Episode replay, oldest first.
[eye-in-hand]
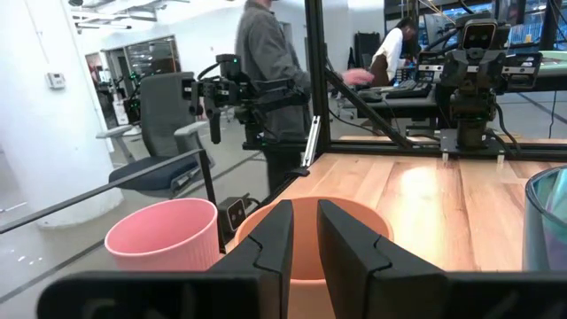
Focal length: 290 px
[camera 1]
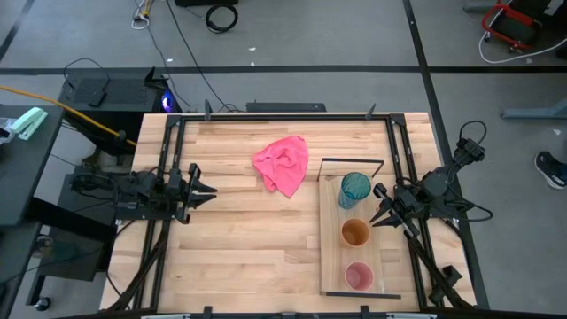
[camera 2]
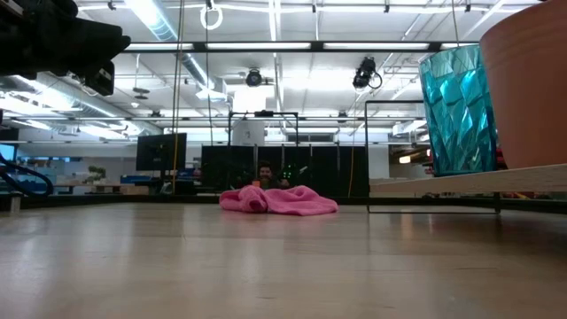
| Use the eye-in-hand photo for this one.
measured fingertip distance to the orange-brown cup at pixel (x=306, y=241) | 3.8 inches |
